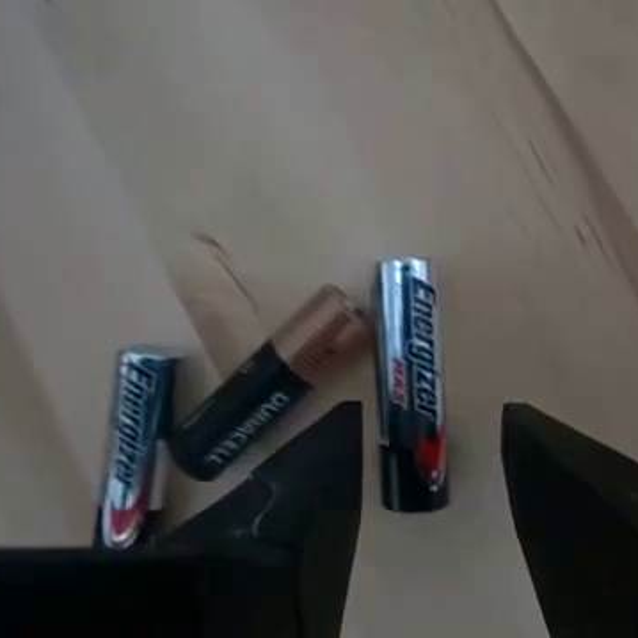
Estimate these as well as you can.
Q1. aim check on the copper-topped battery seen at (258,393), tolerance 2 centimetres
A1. no

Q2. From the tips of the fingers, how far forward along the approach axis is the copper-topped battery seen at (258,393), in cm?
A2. The forward distance from the fingertips along the gripper's axis to the copper-topped battery seen at (258,393) is 0.9 centimetres.

